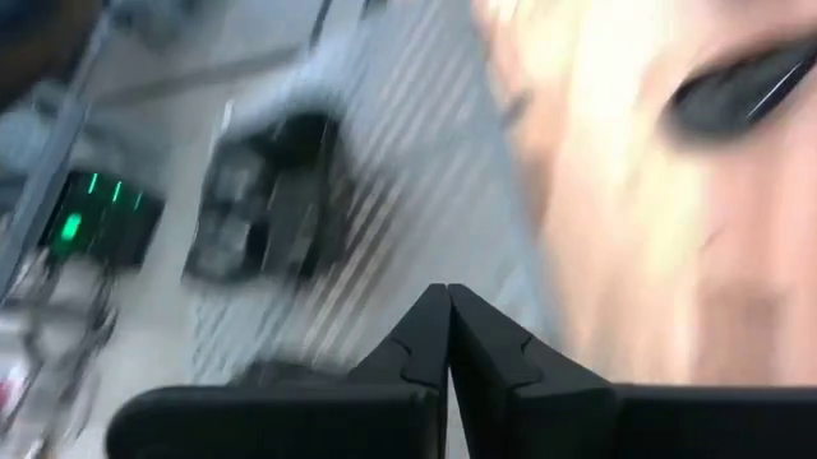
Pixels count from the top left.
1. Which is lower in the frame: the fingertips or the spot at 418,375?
The spot at 418,375
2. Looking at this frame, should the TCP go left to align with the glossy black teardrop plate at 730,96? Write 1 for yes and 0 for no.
0
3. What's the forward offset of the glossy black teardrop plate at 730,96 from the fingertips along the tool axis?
Approx. 17.3cm
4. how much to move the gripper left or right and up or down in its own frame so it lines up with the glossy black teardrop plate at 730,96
Right 18.8cm, then up 4.9cm
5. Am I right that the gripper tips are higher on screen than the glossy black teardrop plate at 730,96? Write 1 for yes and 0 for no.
0
